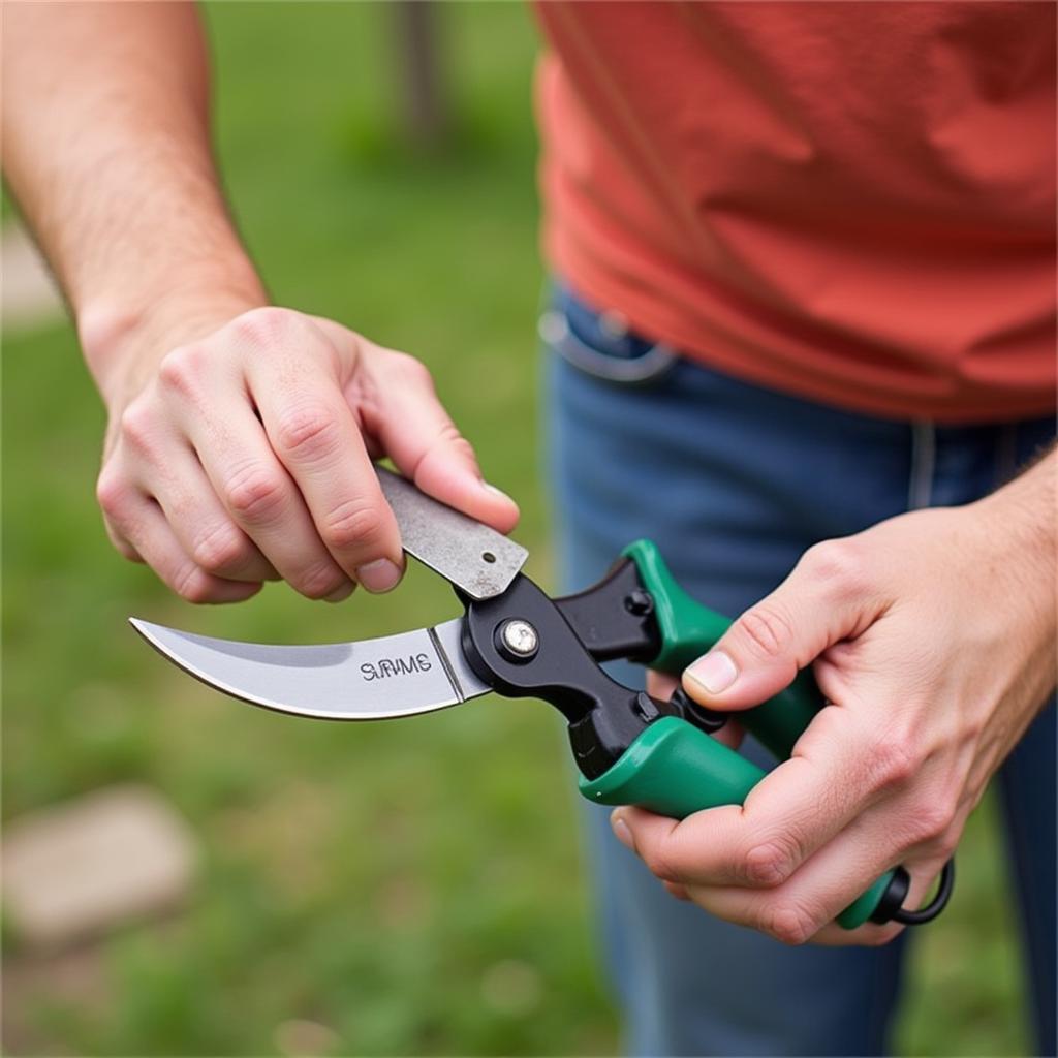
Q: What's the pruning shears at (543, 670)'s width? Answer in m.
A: 0.062 m
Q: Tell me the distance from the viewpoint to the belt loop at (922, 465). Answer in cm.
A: 68.3 cm
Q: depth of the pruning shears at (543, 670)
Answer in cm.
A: 57.7 cm
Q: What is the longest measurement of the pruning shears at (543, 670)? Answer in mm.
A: 210 mm
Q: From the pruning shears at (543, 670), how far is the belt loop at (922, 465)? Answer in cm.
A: 16.2 cm
